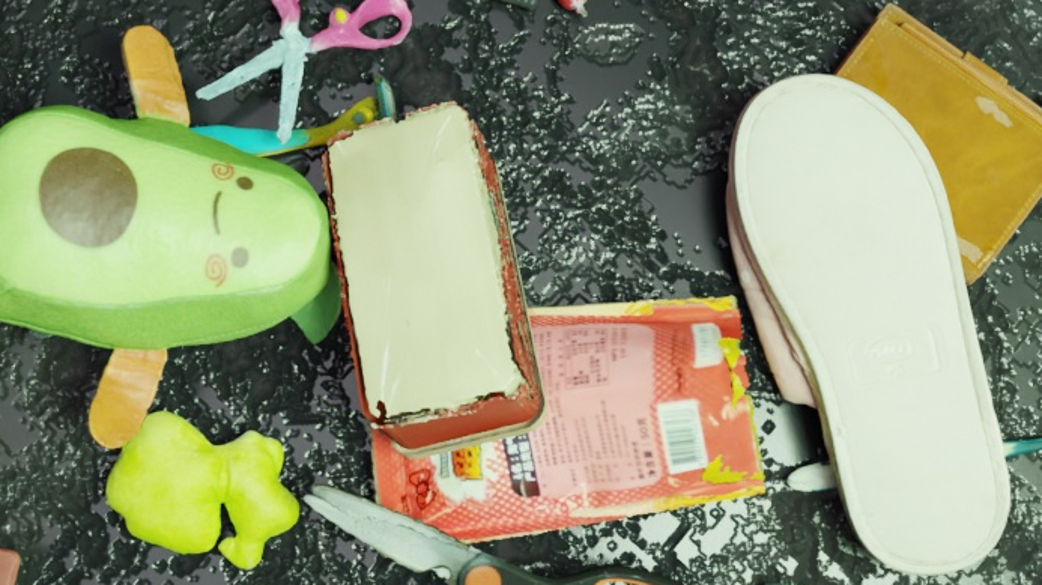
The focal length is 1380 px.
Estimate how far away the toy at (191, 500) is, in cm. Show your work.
Opposite edges: (112, 467), (300, 515)
Real size parallel to the image plane ≈ 10.5 cm
Size in the image = √((300 - 112)² + (515 - 467)²) = 194 px
Distance from the camera = focal length × real size / size in the image = 1380 × 10.5 / 194 = 74.7 cm
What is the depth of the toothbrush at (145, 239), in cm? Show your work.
Opposite edges: (0, 243), (330, 241)
Real size parallel to the image plane ≈ 18.9 cm
Size in the image = √((330 - 0)² + (243 - 241)²) = 330 px
Distance from the camera = focal length × real size / size in the image = 1380 × 18.9 / 330 = 79.0 cm
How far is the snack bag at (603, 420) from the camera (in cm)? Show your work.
Opposite edges: (372, 443), (749, 385)
Real size parallel to the image plane ≈ 20.4 cm
Size in the image = √((749 - 372)² + (443 - 385)²) = 381 px
Distance from the camera = focal length × real size / size in the image = 1380 × 20.4 / 381 = 73.9 cm
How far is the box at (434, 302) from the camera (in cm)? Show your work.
Opposite edges: (396, 118), (461, 447)
Real size parallel to the image plane ≈ 17.2 cm
Size in the image = √((461 - 396)² + (447 - 118)²) = 335 px
Distance from the camera = focal length × real size / size in the image = 1380 × 17.2 / 335 = 70.9 cm
